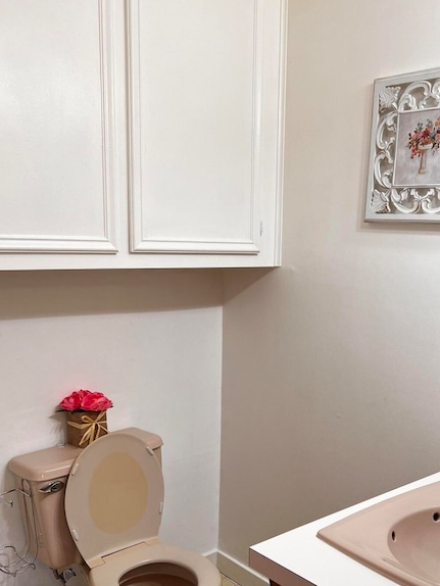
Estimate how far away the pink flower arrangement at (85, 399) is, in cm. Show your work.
Edges: (58, 404), (112, 404)
Real span ≈ 17.6 cm
Apparent span = 112 − 58 = 54 px
Focal length ≈ 640 px
Depth = focal length × real span ÷ apparent span = 640 × 17.6 ÷ 54 = 208.6 cm
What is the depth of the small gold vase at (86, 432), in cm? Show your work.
Edges: (65, 431), (108, 431)
Real span ≈ 13.9 cm
Apparent span = 108 − 65 = 43 px
Depth = focal length × real span ÷ apparent span = 640 × 13.9 ÷ 43 = 206.9 cm
